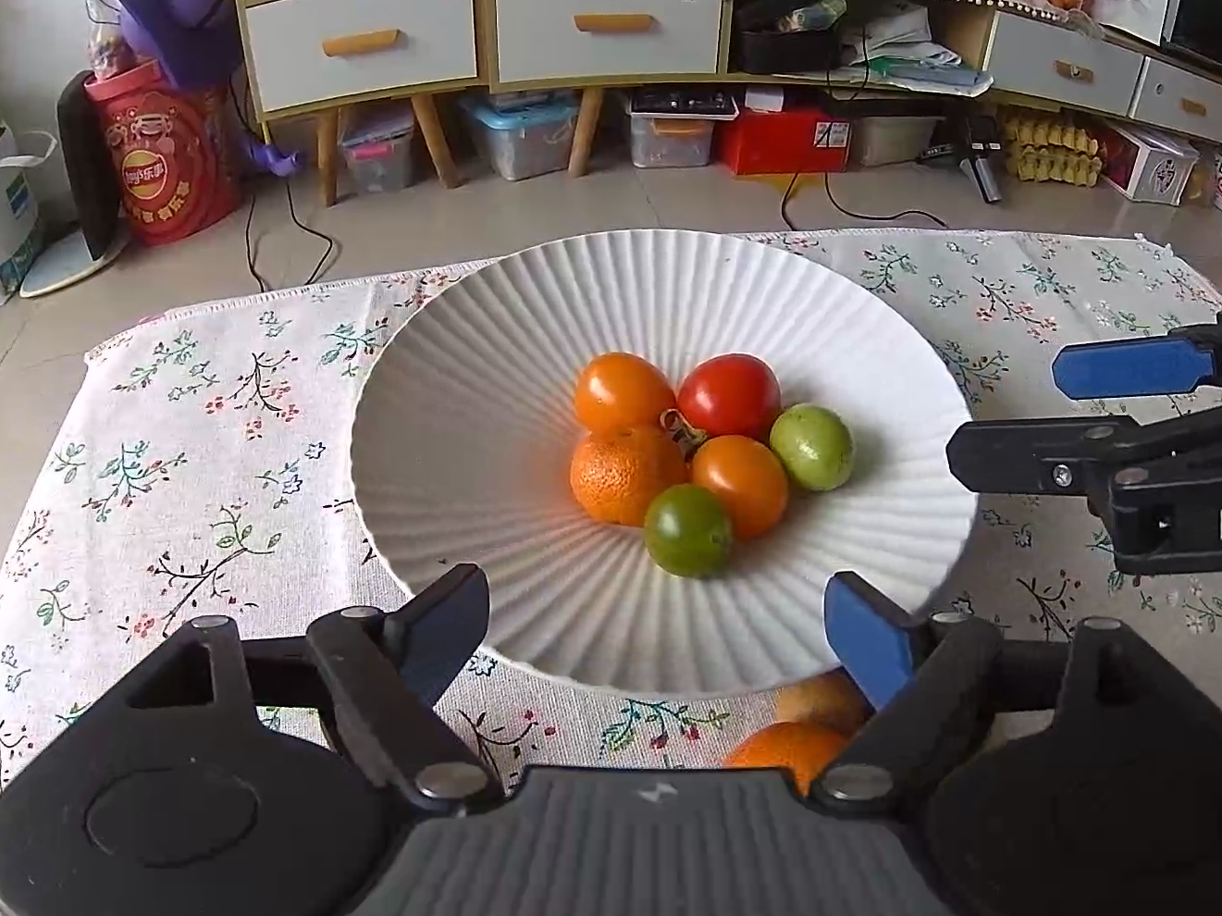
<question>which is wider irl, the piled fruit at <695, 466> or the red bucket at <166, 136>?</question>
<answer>The red bucket.</answer>
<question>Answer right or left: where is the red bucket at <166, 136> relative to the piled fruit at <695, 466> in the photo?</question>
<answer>Left.</answer>
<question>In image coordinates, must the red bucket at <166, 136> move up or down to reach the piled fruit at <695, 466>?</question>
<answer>Down.</answer>
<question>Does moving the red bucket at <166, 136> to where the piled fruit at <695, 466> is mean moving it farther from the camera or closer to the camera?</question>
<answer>Closer.</answer>
